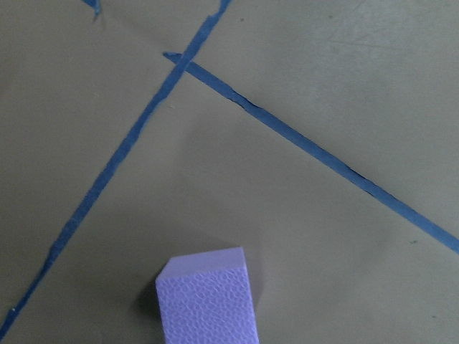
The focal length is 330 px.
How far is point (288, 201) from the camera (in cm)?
27.8
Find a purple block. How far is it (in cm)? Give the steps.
Pixel: (203, 288)
Edges: (160, 309), (250, 294)
Apparent span = √((250 - 160)² + (309 - 294)²) = 91 px
True span ≈ 6.1 cm
Depth = focal length · true span / apparent span = 330 · 6.1 / 91 = 22.1 cm
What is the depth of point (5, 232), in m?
0.28
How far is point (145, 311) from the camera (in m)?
0.28
